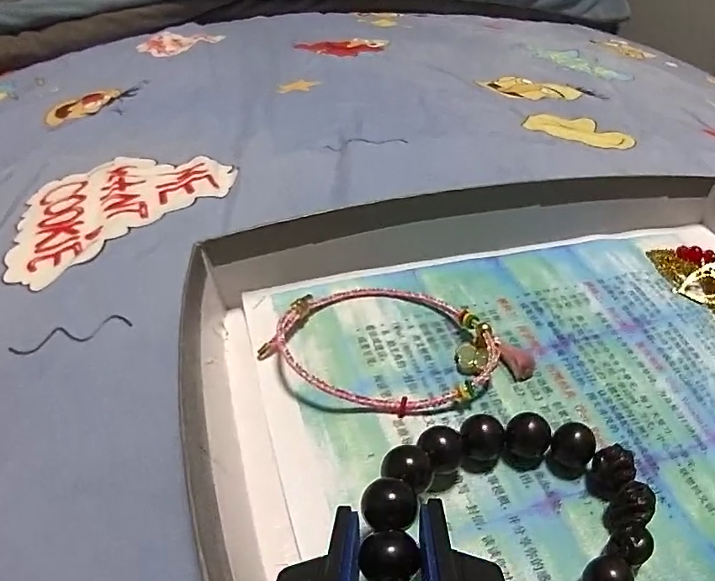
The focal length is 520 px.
lens-to-shallow grey cardboard tray seen at (198, 377) distance	15.6 cm
camera range to the blue-green printed paper sheet seen at (603, 377)	17.9 cm
distant one of point (399, 450), point (452, 376)	point (452, 376)
